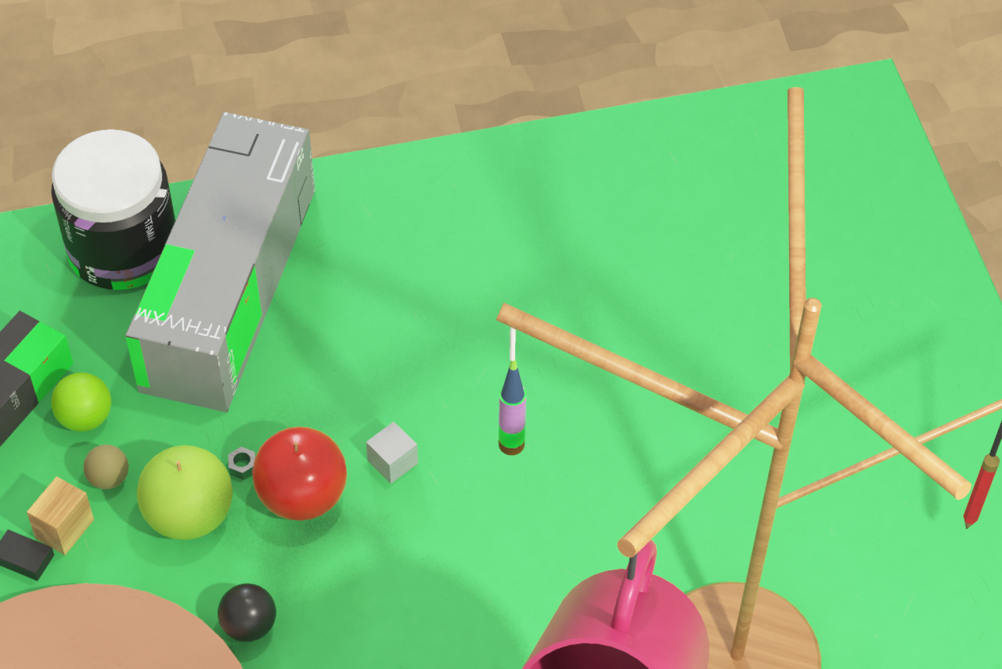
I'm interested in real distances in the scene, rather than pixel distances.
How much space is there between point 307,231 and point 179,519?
29.6 centimetres

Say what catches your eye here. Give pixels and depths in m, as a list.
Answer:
- block (392,452): 1.530 m

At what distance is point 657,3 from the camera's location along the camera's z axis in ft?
9.71

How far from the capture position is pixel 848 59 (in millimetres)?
2904

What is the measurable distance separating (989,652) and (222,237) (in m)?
0.62

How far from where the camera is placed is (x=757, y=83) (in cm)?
176.7

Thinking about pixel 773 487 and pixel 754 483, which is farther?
pixel 754 483

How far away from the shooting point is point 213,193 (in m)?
1.60

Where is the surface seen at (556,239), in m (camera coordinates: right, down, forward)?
(0.043, -0.074, 1.673)

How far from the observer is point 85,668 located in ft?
4.77

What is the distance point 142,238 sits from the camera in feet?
5.23

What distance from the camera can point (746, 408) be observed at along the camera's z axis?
1.58 meters

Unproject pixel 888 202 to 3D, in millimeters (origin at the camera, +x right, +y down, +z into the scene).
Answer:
(306, -104, 1696)

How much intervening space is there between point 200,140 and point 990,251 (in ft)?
3.37

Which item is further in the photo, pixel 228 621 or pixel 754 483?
pixel 754 483

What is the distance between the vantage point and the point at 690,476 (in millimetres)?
1102

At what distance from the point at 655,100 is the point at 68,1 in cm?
142.4

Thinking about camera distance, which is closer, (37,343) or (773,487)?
(773,487)
